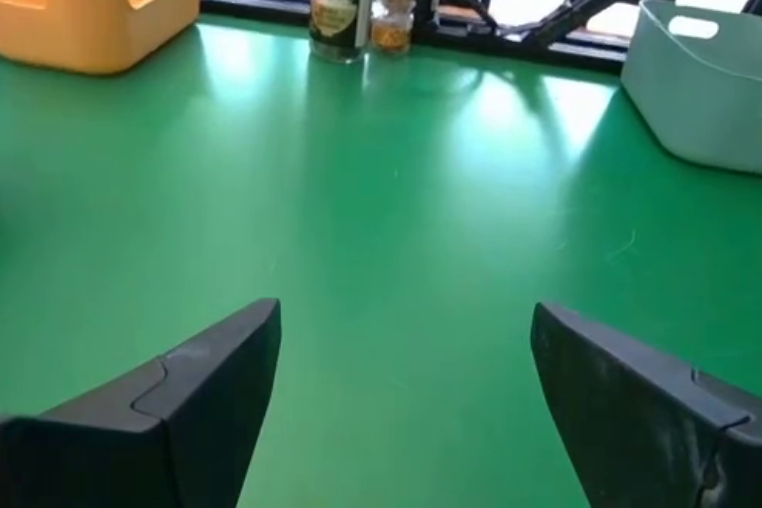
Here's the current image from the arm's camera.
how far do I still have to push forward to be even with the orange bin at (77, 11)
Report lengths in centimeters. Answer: Roughly 30.3 centimeters.
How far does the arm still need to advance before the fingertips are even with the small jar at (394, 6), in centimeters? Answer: Roughly 43.4 centimeters.
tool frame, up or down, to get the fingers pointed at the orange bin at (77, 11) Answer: Up.
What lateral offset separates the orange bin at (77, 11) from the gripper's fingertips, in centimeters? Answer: 22.2 centimeters to the left.
